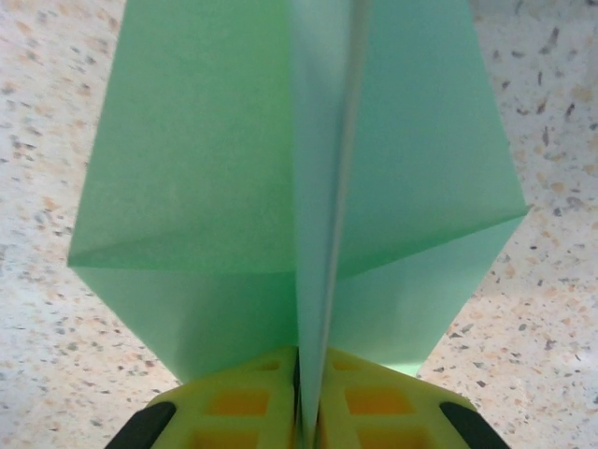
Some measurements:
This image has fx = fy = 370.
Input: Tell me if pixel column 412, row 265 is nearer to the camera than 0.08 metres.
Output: Nope
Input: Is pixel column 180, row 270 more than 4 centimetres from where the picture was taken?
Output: Yep
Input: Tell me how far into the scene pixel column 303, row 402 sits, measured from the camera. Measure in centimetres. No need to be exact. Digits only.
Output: 7
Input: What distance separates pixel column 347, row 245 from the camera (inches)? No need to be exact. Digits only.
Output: 4
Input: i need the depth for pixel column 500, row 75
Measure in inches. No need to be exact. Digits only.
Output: 3
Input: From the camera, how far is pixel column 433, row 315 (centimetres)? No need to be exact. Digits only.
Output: 11
